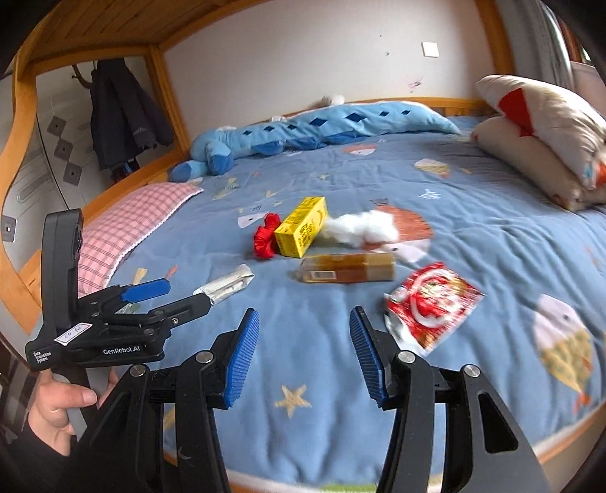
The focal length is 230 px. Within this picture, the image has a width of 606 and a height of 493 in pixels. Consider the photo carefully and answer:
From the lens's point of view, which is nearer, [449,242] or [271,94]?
[449,242]

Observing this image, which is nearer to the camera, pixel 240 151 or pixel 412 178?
pixel 412 178

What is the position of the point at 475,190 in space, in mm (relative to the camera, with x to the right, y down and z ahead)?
(406, -151, 415)

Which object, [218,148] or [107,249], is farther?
[218,148]

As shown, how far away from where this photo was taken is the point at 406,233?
0.349 metres

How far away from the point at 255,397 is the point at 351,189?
0.495m

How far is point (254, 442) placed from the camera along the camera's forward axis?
166mm

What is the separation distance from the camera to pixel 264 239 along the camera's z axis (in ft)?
1.185

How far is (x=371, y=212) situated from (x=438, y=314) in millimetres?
211

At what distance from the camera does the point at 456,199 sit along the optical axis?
15.70 inches

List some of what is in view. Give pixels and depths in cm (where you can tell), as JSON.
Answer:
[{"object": "silver wrapper", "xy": [225, 286], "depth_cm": 31.9}, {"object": "long blue plush toy", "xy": [303, 129], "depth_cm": 98.0}, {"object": "crumpled red scrap", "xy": [265, 239], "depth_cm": 36.3}, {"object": "blue bedspread", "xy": [341, 379], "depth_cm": 20.1}, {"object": "pink checked pillow", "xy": [129, 231], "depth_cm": 56.2}, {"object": "amber clear packet", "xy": [349, 268]}]

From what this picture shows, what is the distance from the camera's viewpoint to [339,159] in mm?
780

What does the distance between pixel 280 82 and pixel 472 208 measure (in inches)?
44.70

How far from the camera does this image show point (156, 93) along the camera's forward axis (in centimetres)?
94.9

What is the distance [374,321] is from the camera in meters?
0.238

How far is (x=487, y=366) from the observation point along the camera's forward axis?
6.13 inches

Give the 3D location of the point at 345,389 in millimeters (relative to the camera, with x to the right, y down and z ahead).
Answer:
(42, 128, 192)

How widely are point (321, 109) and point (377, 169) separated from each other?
0.554m
